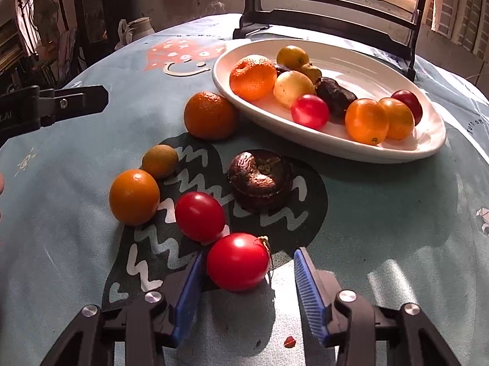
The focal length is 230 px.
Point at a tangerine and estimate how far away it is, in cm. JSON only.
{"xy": [210, 116], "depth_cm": 16.1}
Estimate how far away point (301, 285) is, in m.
0.101
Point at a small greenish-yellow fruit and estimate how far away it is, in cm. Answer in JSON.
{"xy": [160, 161], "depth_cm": 15.1}
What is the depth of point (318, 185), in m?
0.154
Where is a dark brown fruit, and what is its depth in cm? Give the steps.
Position in the image: (260, 179)
Edge pixels: (229, 180), (292, 180)
Apparent span = 292 - 229 = 63 px
Physical span ≈ 3.9 cm
Depth = focal length · physical span / apparent span = 230 · 3.9 / 63 = 14.2 cm
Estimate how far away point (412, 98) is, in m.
0.167
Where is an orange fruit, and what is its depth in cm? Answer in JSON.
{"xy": [134, 196], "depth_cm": 12.3}
